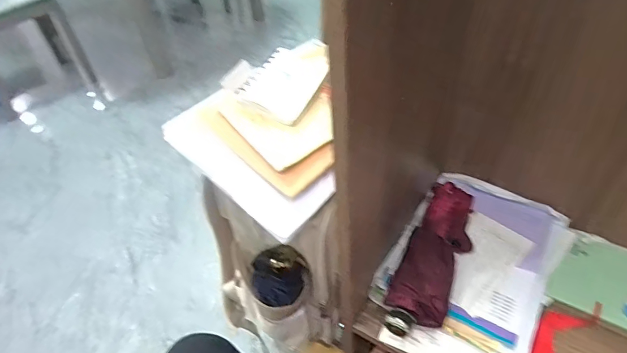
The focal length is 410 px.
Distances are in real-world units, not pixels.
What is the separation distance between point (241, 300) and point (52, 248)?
905mm

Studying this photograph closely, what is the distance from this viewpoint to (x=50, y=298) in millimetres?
1146

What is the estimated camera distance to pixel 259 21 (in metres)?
2.492

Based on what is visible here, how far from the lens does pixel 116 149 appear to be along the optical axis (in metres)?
1.672

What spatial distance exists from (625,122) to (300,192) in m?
0.432

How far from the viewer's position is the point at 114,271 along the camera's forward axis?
1201mm

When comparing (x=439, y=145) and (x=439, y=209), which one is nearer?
(x=439, y=209)

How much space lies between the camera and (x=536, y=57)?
21.93 inches

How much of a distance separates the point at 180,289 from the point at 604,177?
1.006m

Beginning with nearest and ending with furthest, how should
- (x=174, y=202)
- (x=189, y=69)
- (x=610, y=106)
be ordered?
(x=610, y=106) < (x=174, y=202) < (x=189, y=69)

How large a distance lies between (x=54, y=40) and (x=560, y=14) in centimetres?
248.8

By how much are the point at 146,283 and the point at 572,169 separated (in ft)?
3.487

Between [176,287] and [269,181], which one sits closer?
[269,181]

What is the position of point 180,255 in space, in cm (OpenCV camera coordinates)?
(-39.1, 23.2, 121.4)

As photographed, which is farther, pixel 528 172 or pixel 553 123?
pixel 528 172

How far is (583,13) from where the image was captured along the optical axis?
0.504 meters

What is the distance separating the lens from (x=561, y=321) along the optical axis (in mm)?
566

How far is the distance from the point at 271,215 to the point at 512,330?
0.354 metres

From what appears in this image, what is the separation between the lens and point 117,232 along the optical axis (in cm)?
130.8

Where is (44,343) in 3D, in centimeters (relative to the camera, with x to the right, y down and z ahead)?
(-67.6, 42.0, 104.1)

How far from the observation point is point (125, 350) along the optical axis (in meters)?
1.041

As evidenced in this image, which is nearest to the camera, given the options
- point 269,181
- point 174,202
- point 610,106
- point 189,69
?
point 269,181

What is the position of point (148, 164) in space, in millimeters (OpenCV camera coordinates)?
(-627, -44, 1571)
